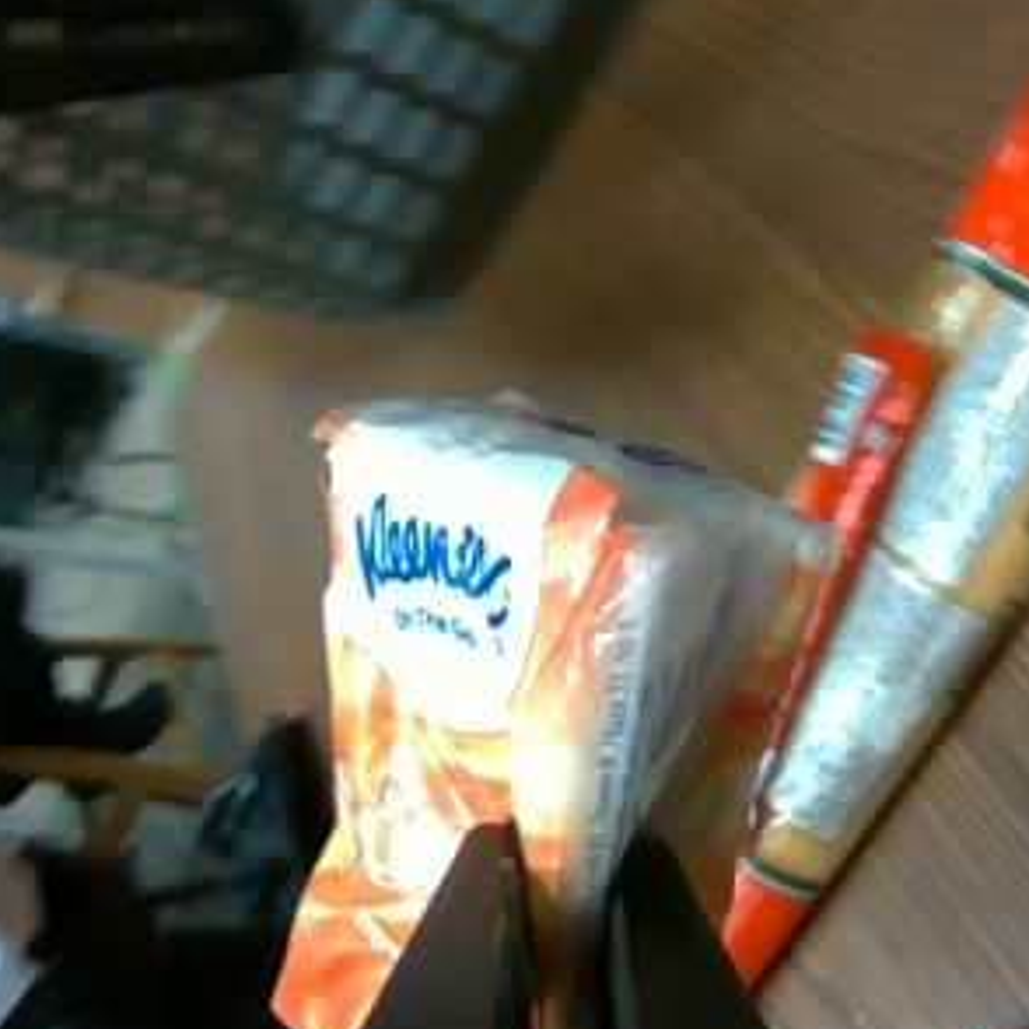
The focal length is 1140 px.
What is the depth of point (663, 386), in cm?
46.2
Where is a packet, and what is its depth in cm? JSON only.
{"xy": [568, 600], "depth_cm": 8.9}
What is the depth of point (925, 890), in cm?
32.4
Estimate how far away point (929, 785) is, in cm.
33.2
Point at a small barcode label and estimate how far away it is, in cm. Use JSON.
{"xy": [862, 372], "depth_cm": 33.4}
